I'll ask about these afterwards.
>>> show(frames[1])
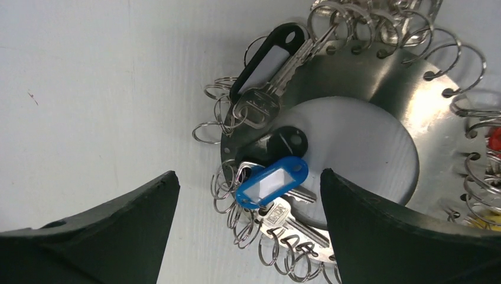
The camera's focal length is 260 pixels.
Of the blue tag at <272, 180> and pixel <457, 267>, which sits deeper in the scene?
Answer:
The blue tag at <272, 180>
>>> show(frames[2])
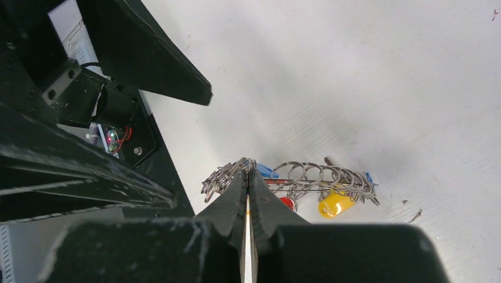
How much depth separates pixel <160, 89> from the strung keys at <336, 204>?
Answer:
114mm
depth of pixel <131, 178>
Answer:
108mm
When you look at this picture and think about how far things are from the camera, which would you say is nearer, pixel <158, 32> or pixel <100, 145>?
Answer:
Pixel <158, 32>
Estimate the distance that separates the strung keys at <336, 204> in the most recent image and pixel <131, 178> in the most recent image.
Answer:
231mm
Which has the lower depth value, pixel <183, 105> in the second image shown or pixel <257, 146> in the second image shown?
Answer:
Pixel <257, 146> in the second image shown
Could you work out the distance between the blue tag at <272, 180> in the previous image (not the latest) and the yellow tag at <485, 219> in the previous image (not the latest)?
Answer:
113mm
